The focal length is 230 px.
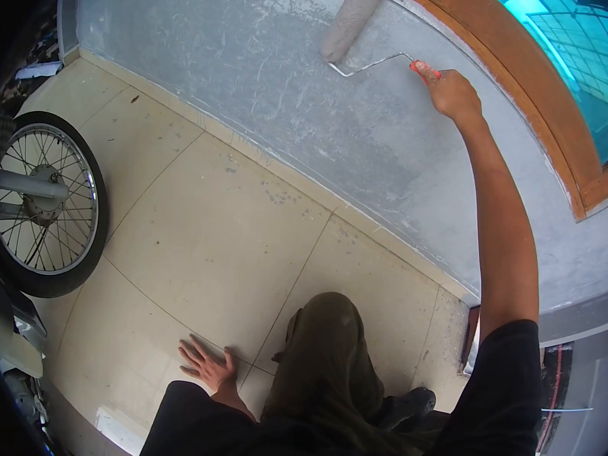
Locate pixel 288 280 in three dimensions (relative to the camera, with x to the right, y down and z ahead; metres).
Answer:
(-0.050, 0.163, 0.723)

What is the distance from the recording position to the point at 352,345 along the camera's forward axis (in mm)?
546

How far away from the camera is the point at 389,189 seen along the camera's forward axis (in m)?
0.661

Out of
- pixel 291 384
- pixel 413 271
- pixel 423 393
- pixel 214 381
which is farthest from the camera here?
pixel 413 271

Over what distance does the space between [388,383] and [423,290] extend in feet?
1.366

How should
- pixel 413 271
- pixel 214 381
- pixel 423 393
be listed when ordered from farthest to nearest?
pixel 413 271, pixel 423 393, pixel 214 381

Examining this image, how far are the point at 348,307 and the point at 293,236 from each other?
30.4 cm

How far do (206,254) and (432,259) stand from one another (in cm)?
82.2

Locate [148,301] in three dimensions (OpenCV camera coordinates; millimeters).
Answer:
(-455, 210, 542)

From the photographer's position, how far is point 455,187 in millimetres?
534

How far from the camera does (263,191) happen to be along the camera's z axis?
2.638 ft

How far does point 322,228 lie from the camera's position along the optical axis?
0.819m

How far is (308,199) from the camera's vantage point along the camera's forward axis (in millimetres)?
843

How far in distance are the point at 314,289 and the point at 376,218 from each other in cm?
32.9

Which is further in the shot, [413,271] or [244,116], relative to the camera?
[413,271]

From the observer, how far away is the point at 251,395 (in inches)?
20.89

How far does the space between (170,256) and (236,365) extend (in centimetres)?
37.1

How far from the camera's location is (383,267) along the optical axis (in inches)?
33.18

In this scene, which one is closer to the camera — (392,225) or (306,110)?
(306,110)

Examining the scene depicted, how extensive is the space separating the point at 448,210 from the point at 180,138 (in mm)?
964

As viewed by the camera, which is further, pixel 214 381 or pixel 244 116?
pixel 244 116

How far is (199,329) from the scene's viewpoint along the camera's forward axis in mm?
576

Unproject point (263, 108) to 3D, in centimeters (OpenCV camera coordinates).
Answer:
(-13.0, -35.8, 63.4)
